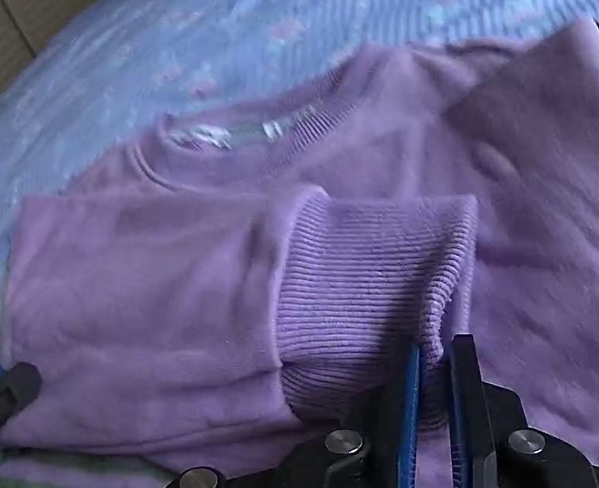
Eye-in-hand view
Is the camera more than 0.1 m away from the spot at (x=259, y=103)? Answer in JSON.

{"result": true}

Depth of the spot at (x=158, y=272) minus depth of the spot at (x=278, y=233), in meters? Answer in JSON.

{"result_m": 0.028}

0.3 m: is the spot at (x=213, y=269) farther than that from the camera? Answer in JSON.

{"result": false}

